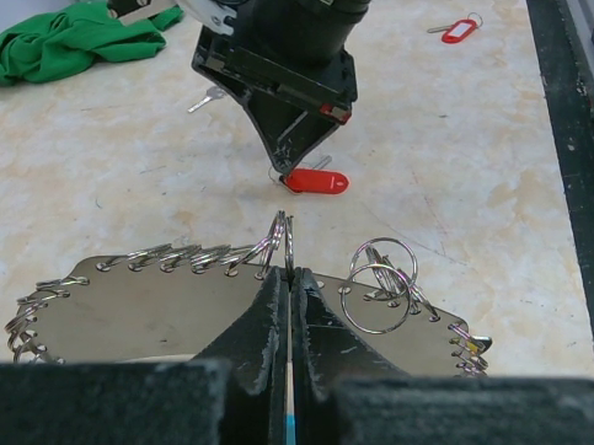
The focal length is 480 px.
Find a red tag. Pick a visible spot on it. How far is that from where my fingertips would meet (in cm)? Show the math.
Where the fingertips would meet: pixel (292, 281), depth ≈ 14.9 cm
Red tag: pixel (303, 181), depth ≈ 37.3 cm
Forward = object depth − fingertip depth = 37.3 − 14.9 = 22.4 cm
Right of the fingertips ≈ 1.0 cm
Down from the fingertips ≈ -4.9 cm
Total distance = √(forward² + right² + down²) = √(22.4² + 1.0² + (-4.9)²) = 23.0 cm
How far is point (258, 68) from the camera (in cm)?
27.0
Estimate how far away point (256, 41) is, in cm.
26.9
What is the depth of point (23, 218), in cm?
40.7
